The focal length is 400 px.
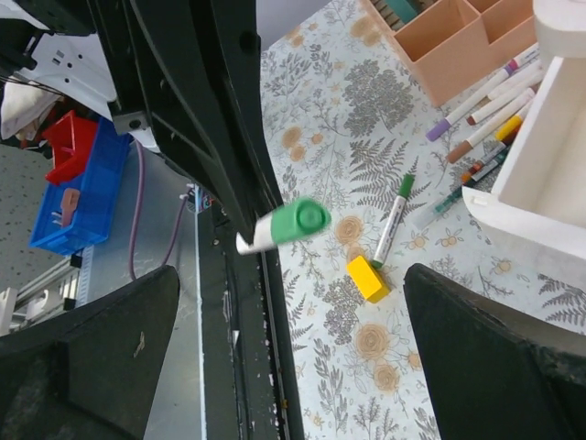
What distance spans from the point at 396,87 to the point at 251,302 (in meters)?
0.373

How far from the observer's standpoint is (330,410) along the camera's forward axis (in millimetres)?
448

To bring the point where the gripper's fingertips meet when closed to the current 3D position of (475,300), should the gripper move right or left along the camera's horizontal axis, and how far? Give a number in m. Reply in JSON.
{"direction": "right", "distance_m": 0.048}

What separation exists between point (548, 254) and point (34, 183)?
107.35 inches

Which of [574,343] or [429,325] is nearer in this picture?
[574,343]

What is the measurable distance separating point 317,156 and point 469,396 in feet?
1.747

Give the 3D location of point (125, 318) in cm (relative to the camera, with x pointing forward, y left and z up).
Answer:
(10.3, 4.4, -2.6)

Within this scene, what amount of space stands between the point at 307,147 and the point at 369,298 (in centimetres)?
27.9

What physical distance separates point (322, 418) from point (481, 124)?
39.2 cm

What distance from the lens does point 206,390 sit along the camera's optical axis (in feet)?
1.835

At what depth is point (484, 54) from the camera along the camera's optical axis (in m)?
0.464

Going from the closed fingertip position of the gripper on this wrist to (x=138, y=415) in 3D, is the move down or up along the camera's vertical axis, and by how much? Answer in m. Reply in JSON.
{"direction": "down", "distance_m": 0.035}

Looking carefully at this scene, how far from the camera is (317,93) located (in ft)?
2.175

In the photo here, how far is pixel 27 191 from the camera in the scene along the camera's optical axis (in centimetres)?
229.4

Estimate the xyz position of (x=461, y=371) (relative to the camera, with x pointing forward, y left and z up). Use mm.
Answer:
(100, -43, -39)

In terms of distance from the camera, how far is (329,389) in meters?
0.459

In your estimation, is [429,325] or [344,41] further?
[344,41]

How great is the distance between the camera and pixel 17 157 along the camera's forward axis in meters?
2.334

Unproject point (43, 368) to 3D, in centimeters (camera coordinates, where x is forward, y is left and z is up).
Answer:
(6.9, 4.4, -2.6)

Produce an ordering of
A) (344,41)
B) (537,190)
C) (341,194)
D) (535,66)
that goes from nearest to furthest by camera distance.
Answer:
(537,190) → (535,66) → (341,194) → (344,41)

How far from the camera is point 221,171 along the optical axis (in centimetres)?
17.0

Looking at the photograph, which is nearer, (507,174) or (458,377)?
(458,377)

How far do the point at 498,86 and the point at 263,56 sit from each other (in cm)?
48.0

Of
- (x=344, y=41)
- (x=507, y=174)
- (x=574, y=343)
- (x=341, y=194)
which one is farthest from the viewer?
(x=344, y=41)

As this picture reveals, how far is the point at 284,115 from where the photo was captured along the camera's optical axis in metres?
0.691

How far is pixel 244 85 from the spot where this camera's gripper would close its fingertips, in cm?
7.9

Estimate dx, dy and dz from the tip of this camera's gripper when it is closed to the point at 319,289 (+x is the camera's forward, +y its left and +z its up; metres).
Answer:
(0.369, -0.035, -0.070)
